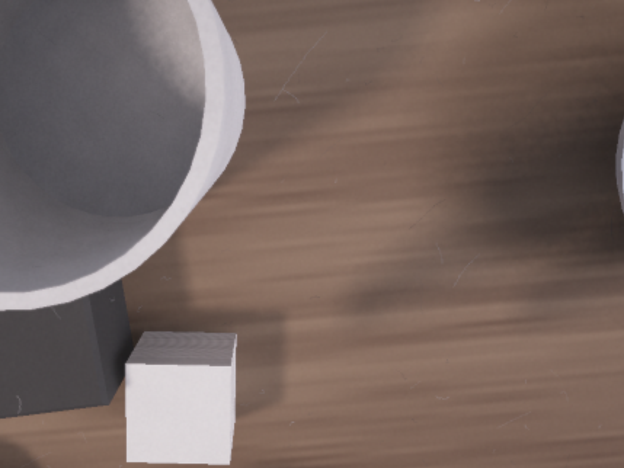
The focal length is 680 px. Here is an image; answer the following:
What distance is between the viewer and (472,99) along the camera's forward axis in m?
0.205

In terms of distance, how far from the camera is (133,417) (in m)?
0.186

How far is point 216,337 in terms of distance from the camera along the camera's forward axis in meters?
0.207

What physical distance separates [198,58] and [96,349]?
86mm

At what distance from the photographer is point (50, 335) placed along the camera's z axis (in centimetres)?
17.0

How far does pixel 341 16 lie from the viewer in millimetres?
198

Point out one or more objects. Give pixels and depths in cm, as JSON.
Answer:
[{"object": "block", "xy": [181, 397], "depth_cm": 18.5}, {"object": "cube", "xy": [40, 355], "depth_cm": 17.1}, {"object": "mug", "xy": [10, 122], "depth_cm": 19.4}]

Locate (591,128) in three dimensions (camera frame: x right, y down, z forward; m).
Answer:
(0.082, -0.031, 0.209)

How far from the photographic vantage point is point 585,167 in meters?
0.211

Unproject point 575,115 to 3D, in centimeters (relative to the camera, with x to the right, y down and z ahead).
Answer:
(7.7, -3.5, 20.8)

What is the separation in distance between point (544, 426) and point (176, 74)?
158 mm

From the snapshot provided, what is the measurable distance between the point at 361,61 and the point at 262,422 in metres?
0.116

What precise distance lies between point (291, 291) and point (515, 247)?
7.0 centimetres

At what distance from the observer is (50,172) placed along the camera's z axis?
19.7cm

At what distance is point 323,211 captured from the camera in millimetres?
208
